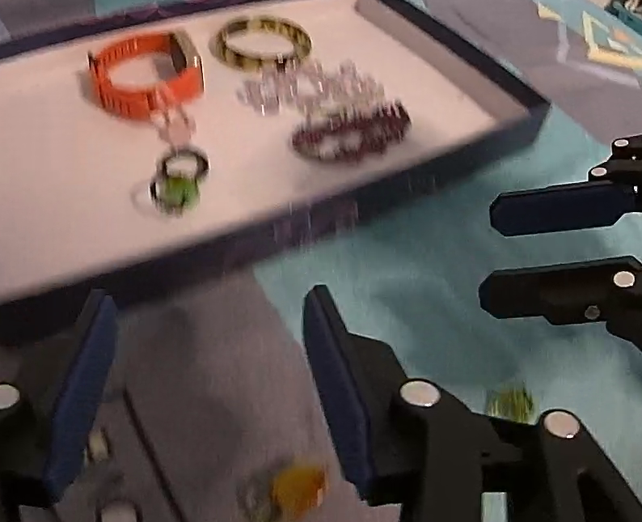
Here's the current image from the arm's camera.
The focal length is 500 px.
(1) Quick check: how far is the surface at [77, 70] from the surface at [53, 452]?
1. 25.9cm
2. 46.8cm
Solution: 1
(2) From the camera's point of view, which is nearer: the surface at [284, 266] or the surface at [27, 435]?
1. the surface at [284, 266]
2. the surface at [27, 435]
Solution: 2
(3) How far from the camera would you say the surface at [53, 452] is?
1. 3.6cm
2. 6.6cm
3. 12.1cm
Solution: 2
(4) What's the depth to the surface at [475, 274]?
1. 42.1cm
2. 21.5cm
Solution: 2
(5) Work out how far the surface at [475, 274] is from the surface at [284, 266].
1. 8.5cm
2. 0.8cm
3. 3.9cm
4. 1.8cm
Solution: 1
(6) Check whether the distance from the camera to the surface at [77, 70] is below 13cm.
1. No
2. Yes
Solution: 1
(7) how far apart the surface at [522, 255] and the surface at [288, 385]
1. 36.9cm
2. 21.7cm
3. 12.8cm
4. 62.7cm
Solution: 3
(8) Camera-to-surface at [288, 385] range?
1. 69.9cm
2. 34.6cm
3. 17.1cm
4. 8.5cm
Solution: 3
